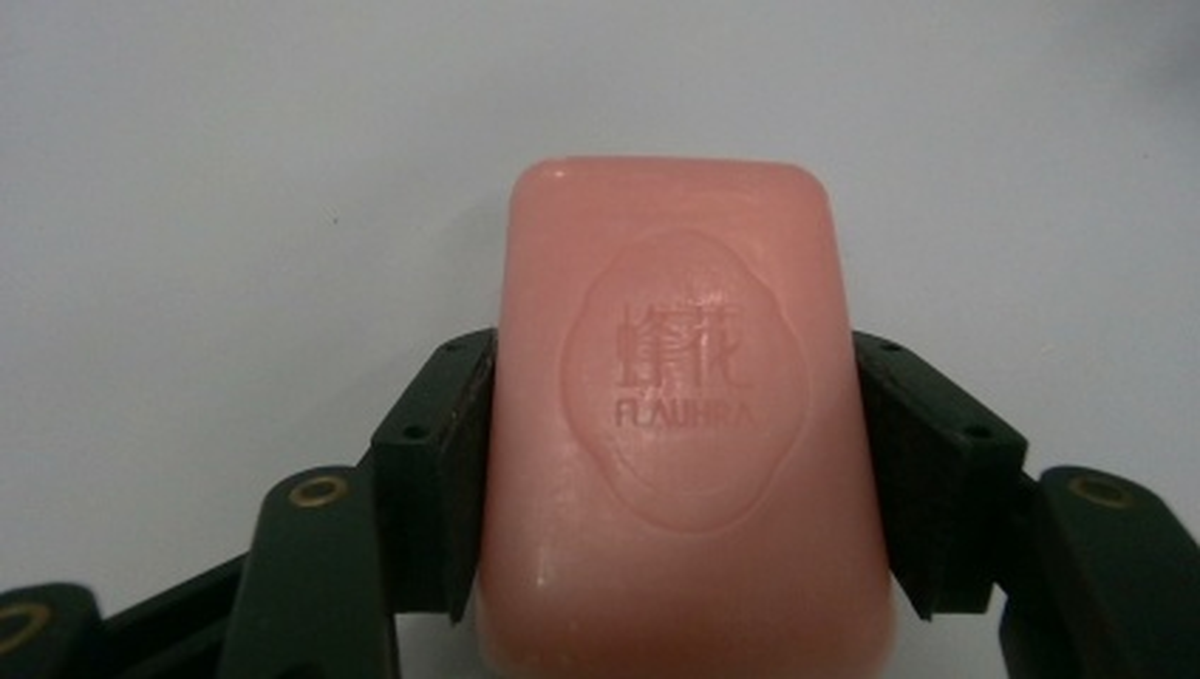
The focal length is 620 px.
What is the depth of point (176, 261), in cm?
12.1
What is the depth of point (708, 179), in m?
0.09
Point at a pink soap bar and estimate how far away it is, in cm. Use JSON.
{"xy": [686, 561], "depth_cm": 7.3}
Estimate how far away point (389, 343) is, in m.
0.12
